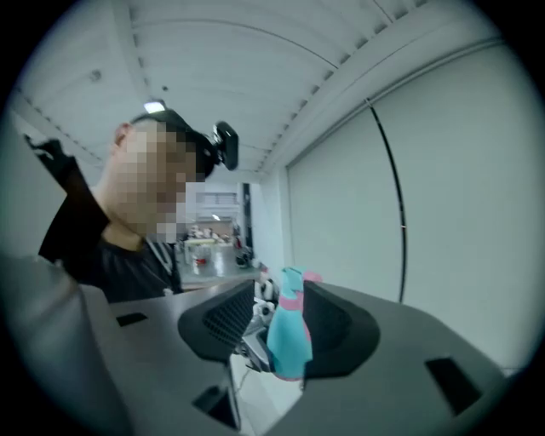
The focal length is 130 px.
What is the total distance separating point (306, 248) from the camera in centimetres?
205.0

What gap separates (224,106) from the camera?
1.297 metres

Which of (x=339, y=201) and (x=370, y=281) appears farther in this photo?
(x=339, y=201)

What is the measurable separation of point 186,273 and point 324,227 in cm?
402.9

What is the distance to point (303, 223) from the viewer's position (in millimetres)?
2098

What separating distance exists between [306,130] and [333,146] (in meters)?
0.440

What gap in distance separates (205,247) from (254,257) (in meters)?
2.226

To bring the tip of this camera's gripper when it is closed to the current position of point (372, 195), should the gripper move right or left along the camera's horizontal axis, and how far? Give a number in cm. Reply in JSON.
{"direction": "right", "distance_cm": 91.3}

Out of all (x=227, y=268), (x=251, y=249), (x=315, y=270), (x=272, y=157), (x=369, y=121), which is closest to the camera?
(x=369, y=121)

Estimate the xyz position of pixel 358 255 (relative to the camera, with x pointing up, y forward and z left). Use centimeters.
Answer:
(-39.1, 117.3, -87.1)

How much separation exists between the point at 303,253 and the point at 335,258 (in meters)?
0.713

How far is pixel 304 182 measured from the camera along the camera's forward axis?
6.594 ft

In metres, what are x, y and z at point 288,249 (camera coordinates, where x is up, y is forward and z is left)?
(-0.613, 2.440, -0.254)

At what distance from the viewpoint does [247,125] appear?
5.664ft

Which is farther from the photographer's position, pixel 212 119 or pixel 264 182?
pixel 264 182

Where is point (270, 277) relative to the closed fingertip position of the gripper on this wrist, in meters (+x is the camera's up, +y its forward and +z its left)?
(-1.470, 3.043, 0.116)

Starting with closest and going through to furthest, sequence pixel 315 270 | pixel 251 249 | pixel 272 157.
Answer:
pixel 315 270 → pixel 272 157 → pixel 251 249

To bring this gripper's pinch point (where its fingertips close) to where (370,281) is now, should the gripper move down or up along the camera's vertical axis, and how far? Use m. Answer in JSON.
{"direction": "down", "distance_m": 0.570}

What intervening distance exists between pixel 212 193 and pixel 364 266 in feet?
21.980

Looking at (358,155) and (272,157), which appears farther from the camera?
(272,157)

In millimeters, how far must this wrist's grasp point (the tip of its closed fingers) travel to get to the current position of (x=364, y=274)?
1445

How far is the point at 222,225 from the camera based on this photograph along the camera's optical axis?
584.2cm

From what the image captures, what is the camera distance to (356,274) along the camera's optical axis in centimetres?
118.8

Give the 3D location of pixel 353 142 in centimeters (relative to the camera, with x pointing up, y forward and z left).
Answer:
(80.7, 112.9, -83.8)

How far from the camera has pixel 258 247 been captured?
4.020 m

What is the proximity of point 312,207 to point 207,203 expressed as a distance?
576.8 centimetres

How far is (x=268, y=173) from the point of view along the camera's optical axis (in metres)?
2.932
